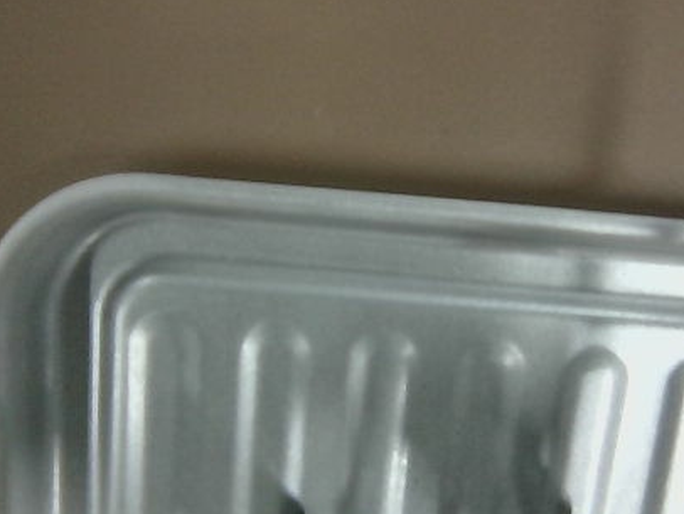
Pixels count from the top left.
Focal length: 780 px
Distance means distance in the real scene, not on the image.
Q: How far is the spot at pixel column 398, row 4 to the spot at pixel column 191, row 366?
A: 8 cm
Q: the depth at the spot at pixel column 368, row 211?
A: 14 cm
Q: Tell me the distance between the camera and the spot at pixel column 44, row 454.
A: 15 cm
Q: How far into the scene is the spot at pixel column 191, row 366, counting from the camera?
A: 15 cm
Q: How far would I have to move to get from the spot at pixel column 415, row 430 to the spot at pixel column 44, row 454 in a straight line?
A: 7 cm
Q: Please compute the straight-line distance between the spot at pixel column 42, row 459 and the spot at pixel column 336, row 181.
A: 8 cm
